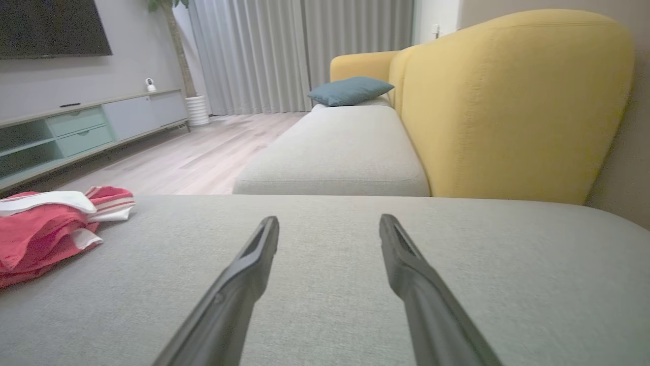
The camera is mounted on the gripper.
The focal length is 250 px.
Depth to point 561,331, please. Its depth is about 0.22 m.
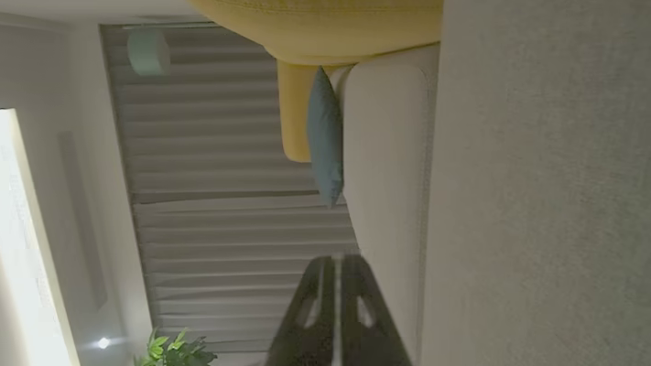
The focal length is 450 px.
Depth to point 283,266, please. Its depth is about 4.19 m.
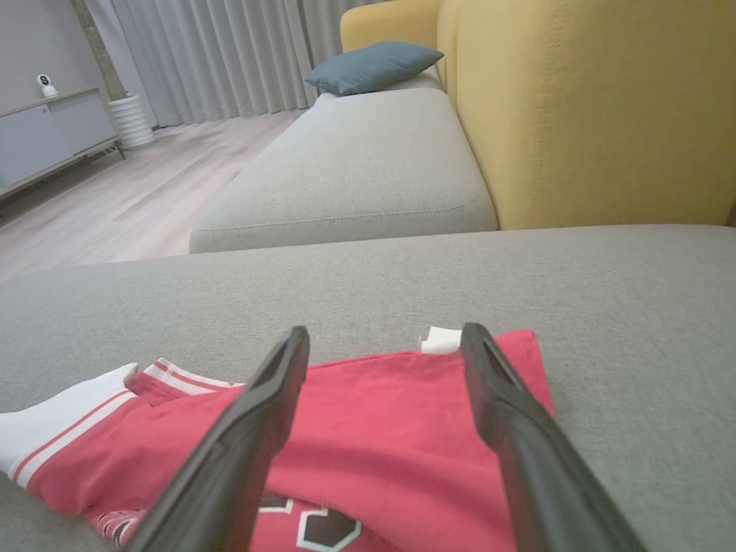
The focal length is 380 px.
Depth to point 232,44, please. Its depth is about 3.46 m.
